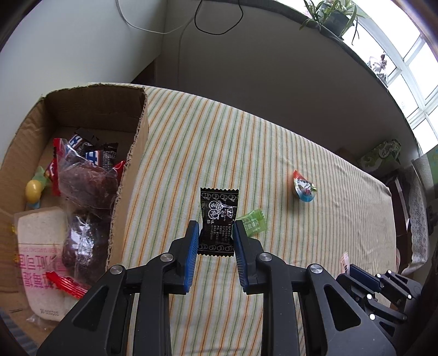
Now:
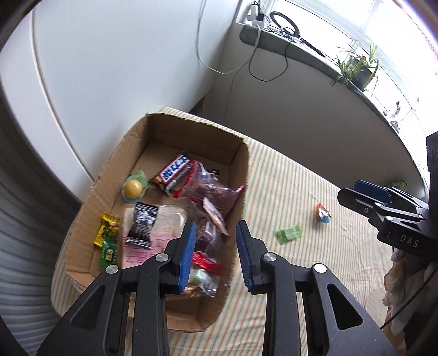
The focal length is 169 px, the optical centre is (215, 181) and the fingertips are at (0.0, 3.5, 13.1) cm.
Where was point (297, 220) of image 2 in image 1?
[259, 202]
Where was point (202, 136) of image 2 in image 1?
[97, 103]
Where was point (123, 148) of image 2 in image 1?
[17, 146]
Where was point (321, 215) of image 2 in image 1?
[298, 189]
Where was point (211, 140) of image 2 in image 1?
[109, 105]
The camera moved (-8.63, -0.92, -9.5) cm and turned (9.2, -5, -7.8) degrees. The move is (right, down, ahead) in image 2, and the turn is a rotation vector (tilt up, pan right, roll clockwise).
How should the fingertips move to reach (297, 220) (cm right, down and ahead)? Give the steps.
In image 1: (259, 202)
Lens distortion: too large to triangulate
Estimated depth ≈ 27.0 cm
Right of the camera ≈ 14.6 cm
Down from the camera ≈ 6.9 cm
From the fingertips = (right, down, depth) − fingertips = (14.6, 6.9, 27.0) − (0.0, 3.5, 13.1) = (14.6, 3.4, 13.9) cm
Between the fingers? no
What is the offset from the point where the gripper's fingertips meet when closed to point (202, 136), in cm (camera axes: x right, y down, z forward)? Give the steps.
In image 1: (97, 103)
Lens distortion: too large to triangulate
Estimated depth ≈ 25.8 cm
Right of the camera ≈ -2.2 cm
Down from the camera ≈ -7.1 cm
From the fingertips = (right, down, depth) − fingertips = (-2.2, -7.1, 25.8) − (0.0, 3.5, 13.1) = (-2.2, -10.6, 12.7) cm
Between the fingers? no
